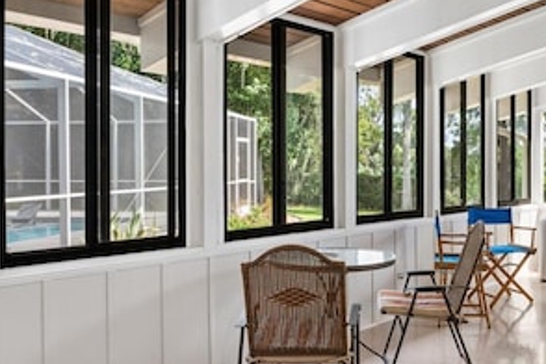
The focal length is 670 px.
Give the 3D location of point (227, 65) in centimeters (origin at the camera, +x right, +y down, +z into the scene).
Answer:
(-31, -85, 503)

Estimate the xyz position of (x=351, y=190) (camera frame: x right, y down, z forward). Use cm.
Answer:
(72, 7, 603)

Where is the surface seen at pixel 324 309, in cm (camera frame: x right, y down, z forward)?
(26, 63, 335)

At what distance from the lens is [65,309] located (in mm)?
3847

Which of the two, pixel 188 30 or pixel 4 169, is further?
pixel 188 30

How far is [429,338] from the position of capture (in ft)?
18.2

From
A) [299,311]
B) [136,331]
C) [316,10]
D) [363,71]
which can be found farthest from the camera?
[363,71]

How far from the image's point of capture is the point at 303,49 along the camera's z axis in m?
5.78

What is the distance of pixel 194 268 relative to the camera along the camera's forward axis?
4525 millimetres

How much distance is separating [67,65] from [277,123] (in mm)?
1791

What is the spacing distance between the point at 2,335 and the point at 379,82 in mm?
4326

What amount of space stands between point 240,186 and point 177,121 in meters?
0.75

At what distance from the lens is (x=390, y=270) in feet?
21.2

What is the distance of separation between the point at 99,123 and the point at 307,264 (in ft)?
5.43

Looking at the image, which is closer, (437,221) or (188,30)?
(188,30)

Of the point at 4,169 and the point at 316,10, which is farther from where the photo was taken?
the point at 316,10

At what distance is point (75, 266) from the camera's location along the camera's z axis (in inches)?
156

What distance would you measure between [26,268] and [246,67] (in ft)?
7.23

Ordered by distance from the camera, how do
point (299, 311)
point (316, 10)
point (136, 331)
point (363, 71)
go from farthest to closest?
1. point (363, 71)
2. point (316, 10)
3. point (136, 331)
4. point (299, 311)

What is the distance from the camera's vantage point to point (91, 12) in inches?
167

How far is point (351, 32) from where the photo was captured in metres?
5.94

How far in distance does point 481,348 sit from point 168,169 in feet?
9.12

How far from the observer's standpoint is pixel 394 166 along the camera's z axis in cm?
693
